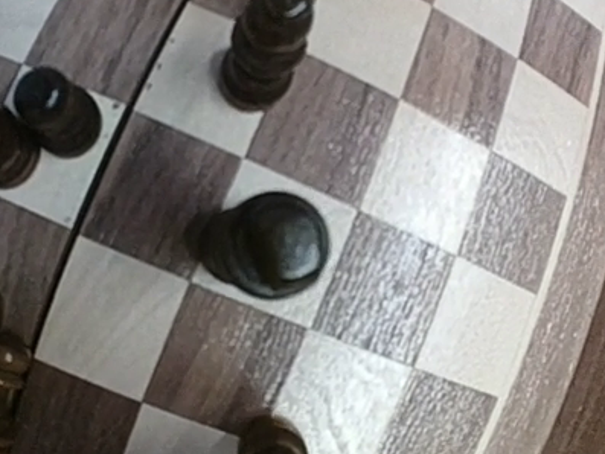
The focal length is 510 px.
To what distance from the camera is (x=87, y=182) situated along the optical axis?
10.8 cm

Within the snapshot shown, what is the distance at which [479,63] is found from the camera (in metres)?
0.132

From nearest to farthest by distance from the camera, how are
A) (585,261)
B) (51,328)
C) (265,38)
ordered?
(265,38), (51,328), (585,261)

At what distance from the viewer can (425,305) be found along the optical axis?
0.126 metres

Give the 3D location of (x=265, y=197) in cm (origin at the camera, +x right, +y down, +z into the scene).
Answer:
(-0.5, -0.4, 6.8)

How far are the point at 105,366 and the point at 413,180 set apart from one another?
0.283 ft

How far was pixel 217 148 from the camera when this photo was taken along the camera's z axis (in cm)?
11.5

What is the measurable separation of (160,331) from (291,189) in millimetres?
44

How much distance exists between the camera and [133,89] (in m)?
0.111

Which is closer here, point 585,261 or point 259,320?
point 259,320

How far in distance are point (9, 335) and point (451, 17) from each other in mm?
138

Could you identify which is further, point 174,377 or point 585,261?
point 585,261

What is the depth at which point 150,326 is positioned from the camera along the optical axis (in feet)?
0.362

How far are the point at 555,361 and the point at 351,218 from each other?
77 mm

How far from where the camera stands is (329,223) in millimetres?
121

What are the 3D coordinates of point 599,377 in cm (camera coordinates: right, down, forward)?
(11.5, 5.7, 17.0)

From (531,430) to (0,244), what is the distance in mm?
151

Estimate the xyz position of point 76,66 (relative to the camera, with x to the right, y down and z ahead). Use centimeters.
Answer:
(-5.2, -3.8, 10.8)

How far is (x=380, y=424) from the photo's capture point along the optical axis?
0.402ft

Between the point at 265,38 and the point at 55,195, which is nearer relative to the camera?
the point at 265,38

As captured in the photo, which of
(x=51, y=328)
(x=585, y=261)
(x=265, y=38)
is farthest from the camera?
(x=585, y=261)

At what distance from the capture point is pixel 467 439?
129 millimetres

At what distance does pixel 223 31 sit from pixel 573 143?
10.6 centimetres
